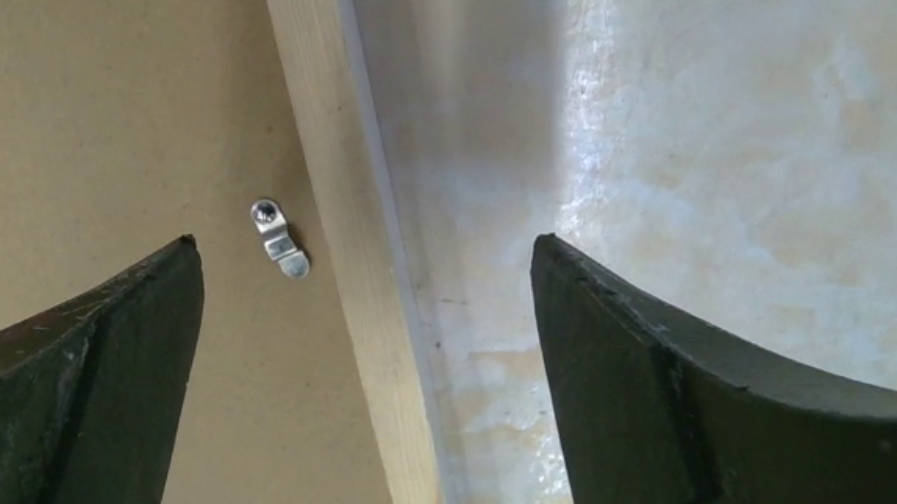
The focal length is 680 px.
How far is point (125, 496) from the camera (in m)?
0.101
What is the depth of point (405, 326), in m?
0.170
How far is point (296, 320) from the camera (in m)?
0.192
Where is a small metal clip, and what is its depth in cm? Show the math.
Location: (278, 239)
Edge pixels: (257, 200), (300, 278)
Apparent span = sqrt((300 - 257)^2 + (278 - 200)^2) = 89 px
True span ≈ 2.5 cm
Depth = focal length * true span / apparent span = 680 * 2.5 / 89 = 19.1 cm
